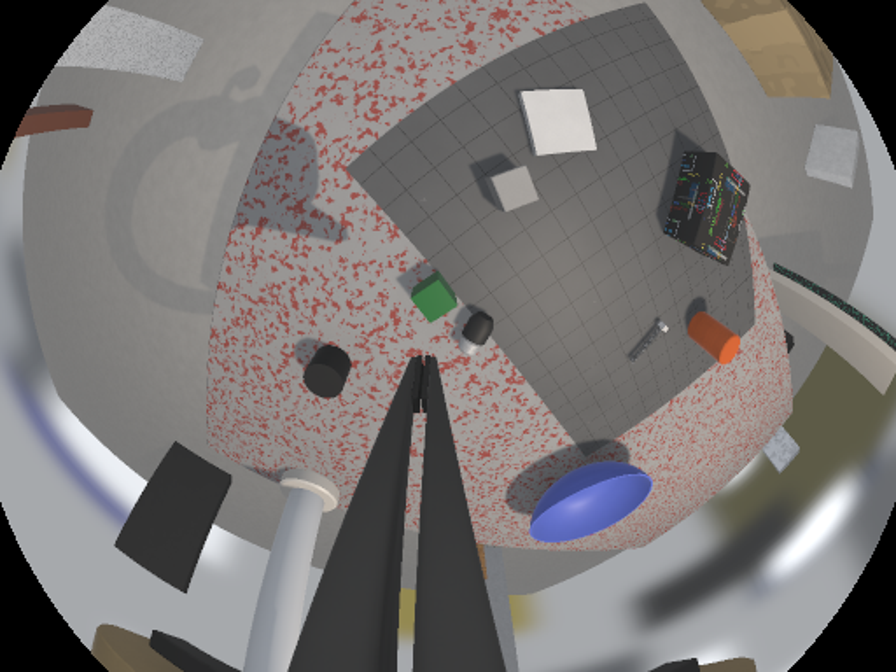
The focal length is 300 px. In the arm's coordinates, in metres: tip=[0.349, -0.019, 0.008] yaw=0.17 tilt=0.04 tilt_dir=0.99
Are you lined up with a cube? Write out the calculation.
Cube: at (434, 296)
Where the gripper would land: (428, 290)
Offset right in the image ≈ 0.004 m
Offset up in the image ≈ -0.004 m
Image right, in the arm's axes = (cos(yaw), sin(yaw)) = (cos(0.17), sin(0.17)) = (0.986, 0.169)
Image up, in the arm's axes = (-sin(yaw), cos(yaw)) = (-0.169, 0.986)
Move = offset right × image right + offset up × image up = 0.004 × (0.986, 0.169) + (-0.004) × (-0.169, 0.986) = (0.005, -0.003) m
New position = tip + move = (0.349, -0.019) + (0.005, -0.003) = (0.354, -0.022) m
Distance to move = √(0.005² + (-0.003)²) = 0.006 m
Lined up (within 0.02 m)? 0.006 < 0.02, so yes
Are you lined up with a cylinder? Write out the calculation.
Cylinder: at (714, 336)
Where the gripper would land: (428, 290)
Offset right in the image ≈ 0.286 m
Offset up in the image ≈ -0.037 m
Image right, in the arm's axes = (cos(yaw), sin(yaw)) = (cos(0.17), sin(0.17)) = (0.986, 0.169)
Image up, in the arm's axes = (-sin(yaw), cos(yaw)) = (-0.169, 0.986)
Move = offset right × image right + offset up × image up = 0.286 × (0.986, 0.169) + (-0.037) × (-0.169, 0.986) = (0.288, 0.012) m
New position = tip + move = (0.349, -0.019) + (0.288, 0.012) = (0.637, -0.007) m
Distance to move = √(0.288² + 0.012²) = 0.288 m
Lined up (within 0.02 m)? 0.288 ≥ 0.02, so no
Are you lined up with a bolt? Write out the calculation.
Bolt: at (650, 338)
Where the gripper would land: (428, 290)
Offset right in the image ≈ 0.221 m
Offset up in the image ≈ -0.055 m
Image right, in the arm's axes = (cos(yaw), sin(yaw)) = (cos(0.17), sin(0.17)) = (0.986, 0.169)
Image up, in the arm's axes = (-sin(yaw), cos(yaw)) = (-0.169, 0.986)
Move = offset right × image right + offset up × image up = 0.221 × (0.986, 0.169) + (-0.055) × (-0.169, 0.986) = (0.227, -0.017) m
New position = tip + move = (0.349, -0.019) + (0.227, -0.017) = (0.576, -0.036) m
Distance to move = √(0.227² + (-0.017)²) = 0.228 m
Lined up (within 0.02 m)? 0.228 ≥ 0.02, so no
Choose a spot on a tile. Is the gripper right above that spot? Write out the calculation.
Tile: at (557, 121)
Where the gripper would land: (428, 290)
Offset right in the image ≈ 0.095 m
Offset up in the image ≈ 0.127 m
Image right, in the arm's axes = (cos(yaw), sin(yaw)) = (cos(0.17), sin(0.17)) = (0.986, 0.169)
Image up, in the arm's axes = (-sin(yaw), cos(yaw)) = (-0.169, 0.986)
Move = offset right × image right + offset up × image up = 0.095 × (0.986, 0.169) + 0.127 × (-0.169, 0.986) = (0.072, 0.141) m
New position = tip + move = (0.349, -0.019) + (0.072, 0.141) = (0.421, 0.122) m
Distance to move = √(0.072² + 0.141²) = 0.158 m
Lined up (within 0.02 m)? 0.158 ≥ 0.02, so no
